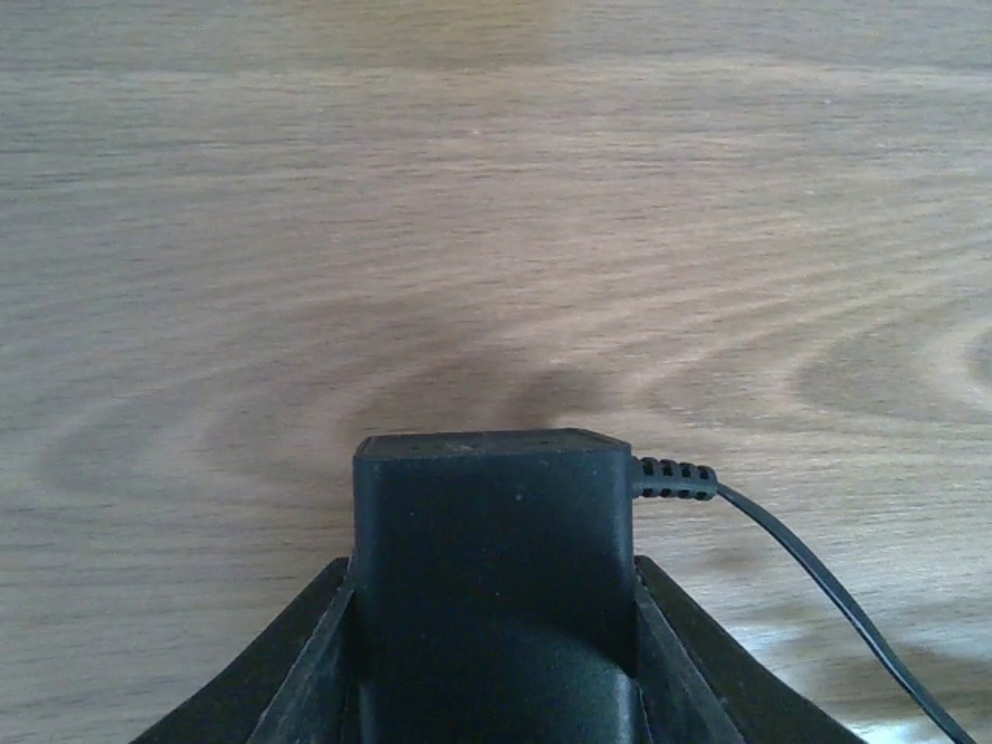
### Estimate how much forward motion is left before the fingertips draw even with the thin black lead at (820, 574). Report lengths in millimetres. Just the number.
11

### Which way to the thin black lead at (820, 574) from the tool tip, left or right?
right

